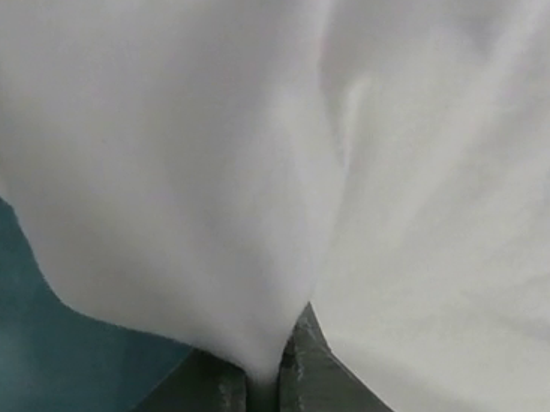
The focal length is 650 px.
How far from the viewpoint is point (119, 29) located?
12.3 cm

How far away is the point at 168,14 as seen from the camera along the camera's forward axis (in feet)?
0.42

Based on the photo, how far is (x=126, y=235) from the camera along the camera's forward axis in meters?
0.11

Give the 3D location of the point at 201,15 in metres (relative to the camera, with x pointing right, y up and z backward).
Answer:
(-0.015, 0.038, -0.131)

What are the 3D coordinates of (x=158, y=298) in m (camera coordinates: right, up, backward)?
(-0.020, -0.016, -0.109)

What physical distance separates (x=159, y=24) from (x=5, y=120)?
36 mm

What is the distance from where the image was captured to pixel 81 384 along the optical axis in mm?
200

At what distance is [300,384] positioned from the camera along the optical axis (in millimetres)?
91

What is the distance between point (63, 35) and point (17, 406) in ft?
0.42

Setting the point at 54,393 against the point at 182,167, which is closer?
the point at 182,167

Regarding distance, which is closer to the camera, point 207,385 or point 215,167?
point 207,385

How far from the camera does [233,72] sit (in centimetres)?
13.0

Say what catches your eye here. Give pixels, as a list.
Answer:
- white t-shirt (475, 170)

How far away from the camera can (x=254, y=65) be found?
13.1 cm

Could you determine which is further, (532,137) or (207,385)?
(532,137)

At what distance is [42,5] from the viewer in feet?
0.38

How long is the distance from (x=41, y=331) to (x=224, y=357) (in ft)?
0.38
